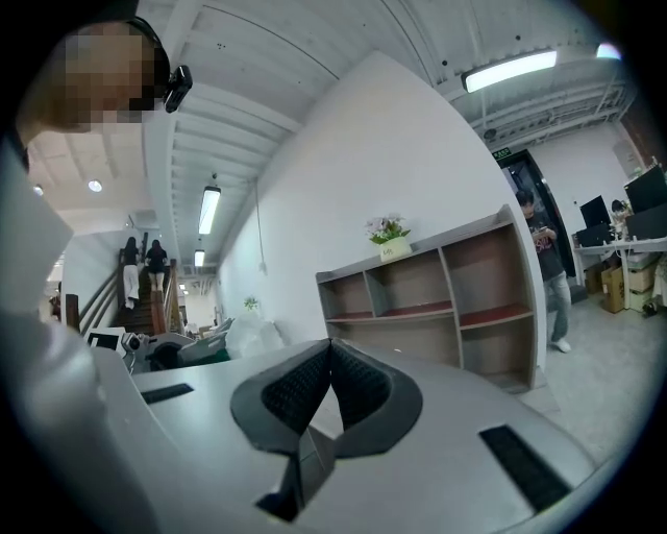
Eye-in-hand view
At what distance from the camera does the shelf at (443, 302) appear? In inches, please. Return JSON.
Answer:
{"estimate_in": 21.3}
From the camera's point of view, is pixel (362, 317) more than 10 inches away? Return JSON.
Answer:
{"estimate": true}
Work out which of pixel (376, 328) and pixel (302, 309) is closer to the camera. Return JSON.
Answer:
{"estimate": "pixel (376, 328)"}
